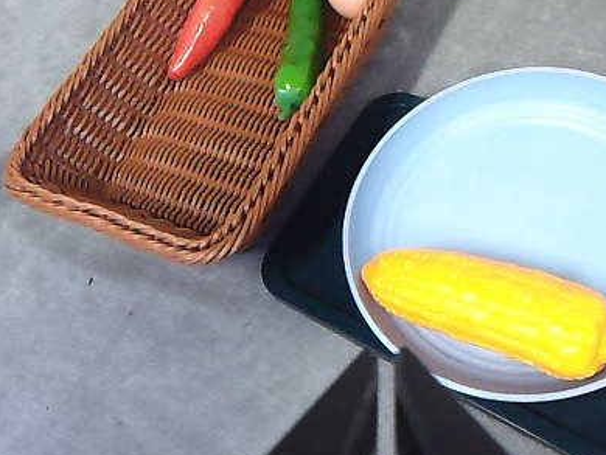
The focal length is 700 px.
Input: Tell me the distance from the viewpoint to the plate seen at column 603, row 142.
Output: roughly 38.9 centimeters
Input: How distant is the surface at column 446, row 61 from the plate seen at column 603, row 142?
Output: roughly 13.2 centimeters
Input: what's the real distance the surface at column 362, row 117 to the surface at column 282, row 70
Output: roughly 6.3 centimeters
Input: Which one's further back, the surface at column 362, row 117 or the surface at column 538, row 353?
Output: the surface at column 362, row 117
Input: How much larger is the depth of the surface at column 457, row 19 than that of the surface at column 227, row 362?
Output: roughly 6.9 centimeters
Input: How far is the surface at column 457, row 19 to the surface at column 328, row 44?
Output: roughly 9.6 centimeters
